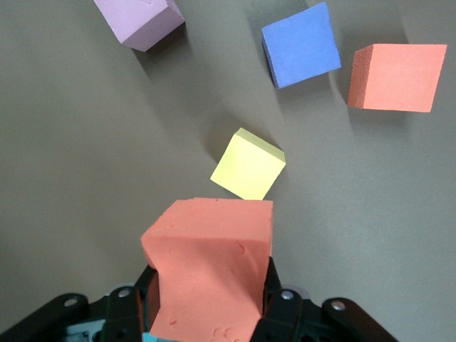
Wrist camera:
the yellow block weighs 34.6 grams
What's the distance from my viewpoint to the pink block at (139, 21)? Approximately 27.3 centimetres.
Estimate the blue-purple block at (301, 44)'s real width, not how big it looks in the image. Just about 6.4 centimetres.
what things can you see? coloured blocks, a black gripper, a grey surface
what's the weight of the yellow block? 34.6 grams
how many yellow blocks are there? there is one yellow block.
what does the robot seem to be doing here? picking up or moving a block
